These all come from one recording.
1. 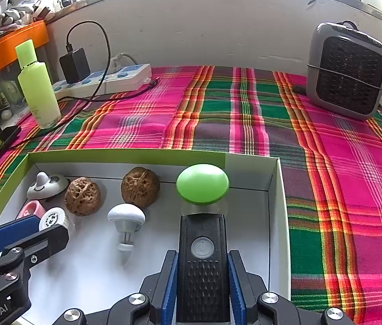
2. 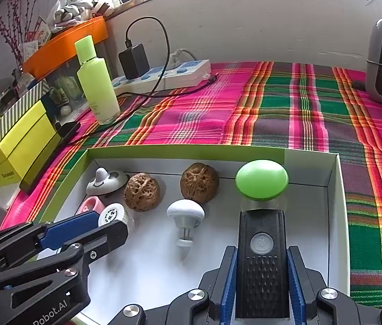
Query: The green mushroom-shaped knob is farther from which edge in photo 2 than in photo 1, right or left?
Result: Left.
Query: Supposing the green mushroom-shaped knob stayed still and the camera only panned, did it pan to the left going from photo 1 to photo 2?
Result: Yes.
